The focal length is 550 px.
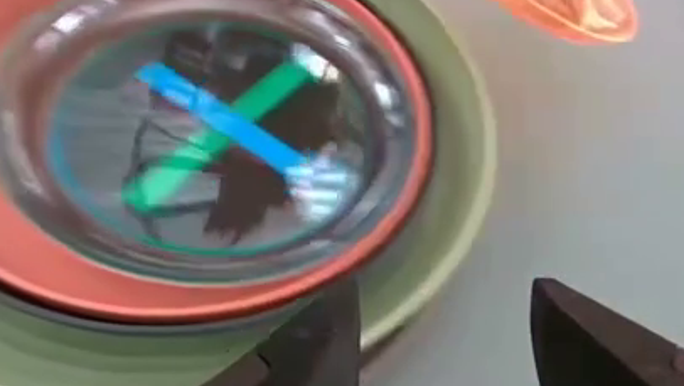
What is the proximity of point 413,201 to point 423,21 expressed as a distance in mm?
105

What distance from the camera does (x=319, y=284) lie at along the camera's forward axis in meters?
0.17

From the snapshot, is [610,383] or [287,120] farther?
[287,120]

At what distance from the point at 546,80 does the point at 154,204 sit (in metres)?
0.23

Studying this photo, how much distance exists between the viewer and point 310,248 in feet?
0.63

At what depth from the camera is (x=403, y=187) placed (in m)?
0.21

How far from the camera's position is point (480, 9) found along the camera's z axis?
0.34 meters

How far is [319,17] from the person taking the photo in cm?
25.9

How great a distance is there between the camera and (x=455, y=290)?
0.733 feet

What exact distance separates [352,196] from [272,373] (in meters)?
0.14

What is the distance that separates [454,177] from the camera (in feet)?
0.71

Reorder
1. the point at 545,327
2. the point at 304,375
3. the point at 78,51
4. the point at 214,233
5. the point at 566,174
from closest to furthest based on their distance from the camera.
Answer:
the point at 304,375
the point at 545,327
the point at 214,233
the point at 78,51
the point at 566,174

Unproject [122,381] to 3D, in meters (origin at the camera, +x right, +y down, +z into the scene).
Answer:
(-0.057, 0.050, 0.146)

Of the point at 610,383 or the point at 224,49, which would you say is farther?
the point at 224,49

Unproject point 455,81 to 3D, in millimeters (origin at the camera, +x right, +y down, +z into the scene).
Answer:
(51, -49, 244)

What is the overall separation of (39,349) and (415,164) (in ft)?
0.45

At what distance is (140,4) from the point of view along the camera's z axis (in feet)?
0.82

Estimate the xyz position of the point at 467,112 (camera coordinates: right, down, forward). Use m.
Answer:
(0.054, -0.035, 0.234)

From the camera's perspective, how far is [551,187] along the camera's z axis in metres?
0.26

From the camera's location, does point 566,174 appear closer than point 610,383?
No

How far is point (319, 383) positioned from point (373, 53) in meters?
0.20

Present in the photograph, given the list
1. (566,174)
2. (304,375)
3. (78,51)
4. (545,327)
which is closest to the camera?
(304,375)

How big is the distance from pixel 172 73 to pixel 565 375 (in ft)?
0.67
